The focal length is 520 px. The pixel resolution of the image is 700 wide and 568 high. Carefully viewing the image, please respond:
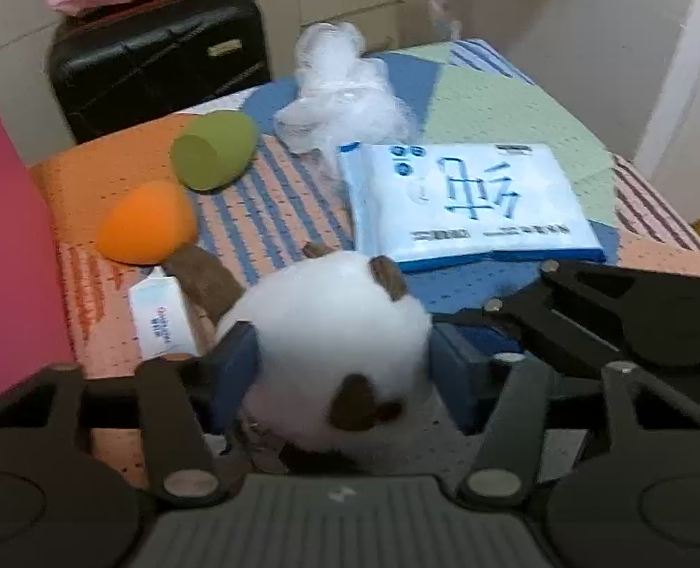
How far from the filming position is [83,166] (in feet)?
0.95

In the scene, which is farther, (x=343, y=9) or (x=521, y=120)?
(x=343, y=9)

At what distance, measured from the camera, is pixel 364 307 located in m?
0.15

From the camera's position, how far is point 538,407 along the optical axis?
0.09m

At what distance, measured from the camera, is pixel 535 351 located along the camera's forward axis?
6.56 inches

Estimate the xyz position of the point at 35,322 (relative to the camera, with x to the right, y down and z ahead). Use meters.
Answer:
(-0.127, 0.019, 0.182)

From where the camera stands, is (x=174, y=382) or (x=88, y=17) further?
(x=88, y=17)

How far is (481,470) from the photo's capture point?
0.220 ft

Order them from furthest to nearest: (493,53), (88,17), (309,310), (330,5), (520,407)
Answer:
(330,5), (88,17), (493,53), (309,310), (520,407)

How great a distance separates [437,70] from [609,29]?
1.749ft

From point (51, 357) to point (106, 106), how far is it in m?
0.62

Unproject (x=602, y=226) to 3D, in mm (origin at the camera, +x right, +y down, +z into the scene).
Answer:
(138, -28, 259)

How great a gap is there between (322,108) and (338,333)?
0.16 metres

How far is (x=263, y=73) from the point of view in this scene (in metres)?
0.77

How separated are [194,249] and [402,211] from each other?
3.77 inches

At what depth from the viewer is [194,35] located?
2.181 ft

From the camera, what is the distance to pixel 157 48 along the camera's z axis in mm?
652

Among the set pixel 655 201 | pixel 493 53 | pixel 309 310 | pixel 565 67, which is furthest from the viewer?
pixel 565 67

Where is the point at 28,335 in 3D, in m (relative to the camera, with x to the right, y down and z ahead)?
(-0.120, 0.023, 0.168)

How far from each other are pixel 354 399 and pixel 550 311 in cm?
7.6

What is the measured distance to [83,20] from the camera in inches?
26.06

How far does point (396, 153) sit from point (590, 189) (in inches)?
4.76

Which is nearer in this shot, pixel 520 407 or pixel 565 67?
pixel 520 407
